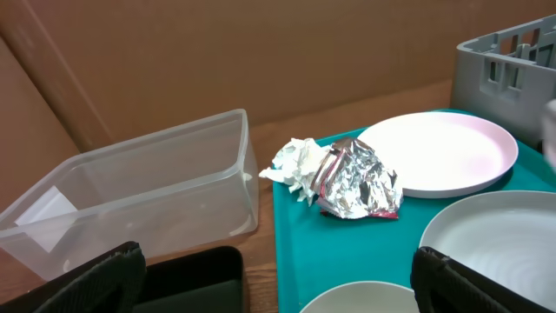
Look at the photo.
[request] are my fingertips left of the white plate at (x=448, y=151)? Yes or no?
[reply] yes
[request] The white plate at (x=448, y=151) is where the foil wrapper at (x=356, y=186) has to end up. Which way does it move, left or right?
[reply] right
